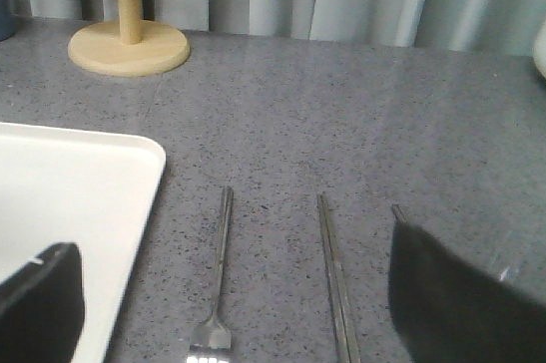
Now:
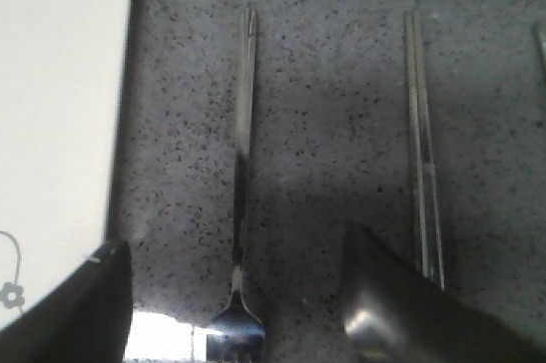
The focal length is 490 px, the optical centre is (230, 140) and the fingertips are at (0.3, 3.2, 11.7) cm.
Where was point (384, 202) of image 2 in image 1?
[311, 284]
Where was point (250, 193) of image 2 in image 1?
[224, 274]
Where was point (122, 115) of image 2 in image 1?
[146, 228]
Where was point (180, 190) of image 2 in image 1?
[178, 270]
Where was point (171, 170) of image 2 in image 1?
[173, 259]
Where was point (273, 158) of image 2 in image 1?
[239, 257]
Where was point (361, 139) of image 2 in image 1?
[295, 251]
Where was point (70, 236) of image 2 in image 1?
[101, 288]
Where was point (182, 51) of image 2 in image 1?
[187, 203]
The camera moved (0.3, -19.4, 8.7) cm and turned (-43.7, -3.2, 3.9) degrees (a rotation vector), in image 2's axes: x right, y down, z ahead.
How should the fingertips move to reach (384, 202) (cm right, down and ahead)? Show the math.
Match in image 1: (311, 284)
Lens distortion: small
With the camera's turn undone = (311, 284) rotated by (43.7, 3.2, -3.9) degrees = (345, -122)
Parallax in y = -122 - 202 = -324 px
Pixels from centre = -122 - 140 = -262 px
Depth = (focal length · move down - pixels from centre · move ahead) / parallax = (490 · (-19.4) - (-262) · 8.7) / (-324) = (-9506 - (-2279.4)) / (-324) = -7226.6 / (-324) = 22.3 cm
Right of the camera = (x - centre x) · depth / focal length = (384 - 230) · 22.3 / 490 = 7.0 cm
Down from the camera = (y - centre y) · depth / focal length = (202 - 140) · 22.3 / 490 = 2.8 cm
From the fingertips = (right, down, depth) - fingertips = (7.0, 2.8, 22.3) - (0.3, 3.2, 11.7) = (6.7, -0.4, 10.6) cm
Between the fingers? no
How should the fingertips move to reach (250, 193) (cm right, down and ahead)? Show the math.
Match in image 1: (224, 274)
Lens distortion: small
With the camera's turn undone = (224, 274) rotated by (43.7, 3.2, -3.9) degrees = (249, -126)
Parallax in y = -126 - 193 = -319 px
Pixels from centre = -126 - 140 = -266 px
Depth = (focal length · move down - pixels from centre · move ahead) / parallax = (490 · (-19.4) - (-266) · 8.7) / (-319) = (-9506 - (-2314.2)) / (-319) = -7191.8 / (-319) = 22.5 cm
Right of the camera = (x - centre x) · depth / focal length = (250 - 230) · 22.5 / 490 = 0.9 cm
Down from the camera = (y - centre y) · depth / focal length = (193 - 140) · 22.5 / 490 = 2.4 cm
From the fingertips = (right, down, depth) - fingertips = (0.9, 2.4, 22.5) - (0.3, 3.2, 11.7) = (0.6, -0.8, 10.8) cm
Between the fingers? no
